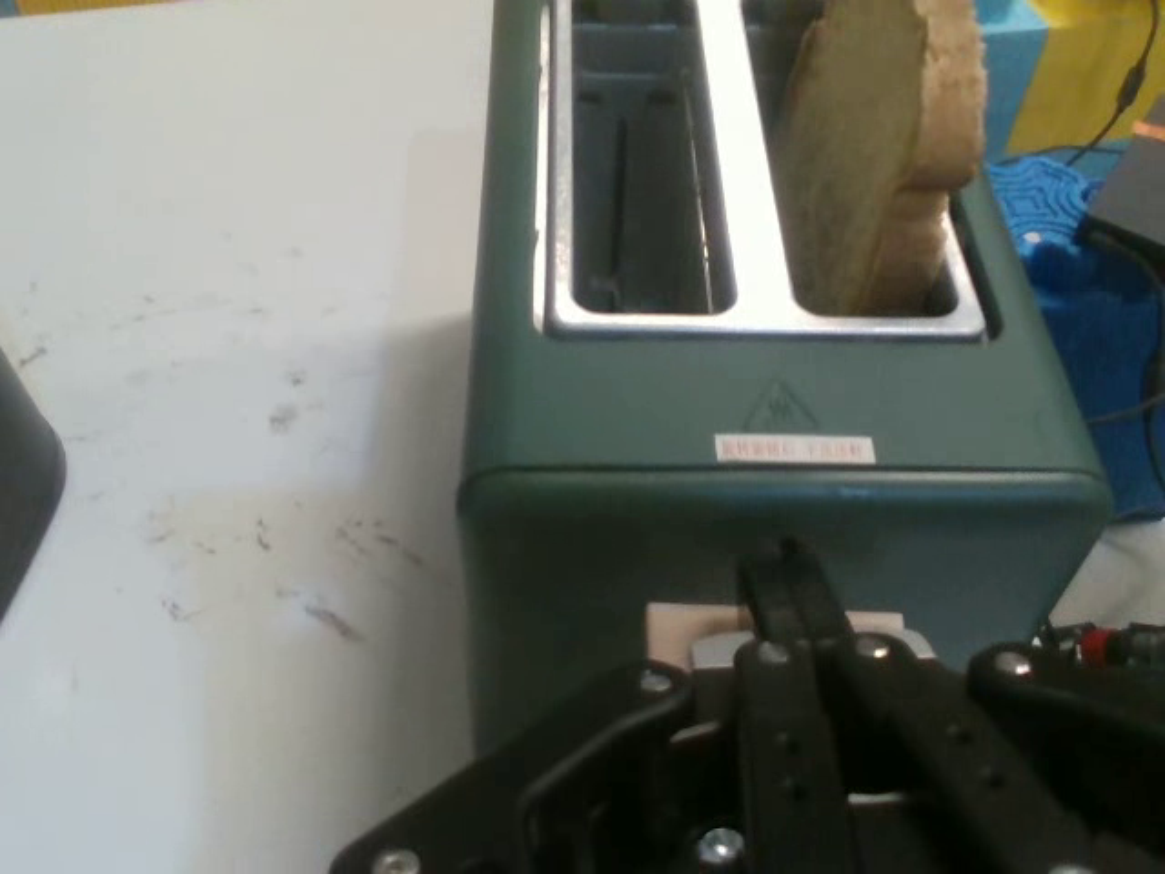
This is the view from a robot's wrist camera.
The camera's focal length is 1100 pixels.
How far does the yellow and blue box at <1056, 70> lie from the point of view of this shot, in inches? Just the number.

43.2

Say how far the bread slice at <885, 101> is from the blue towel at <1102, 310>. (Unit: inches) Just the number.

26.1

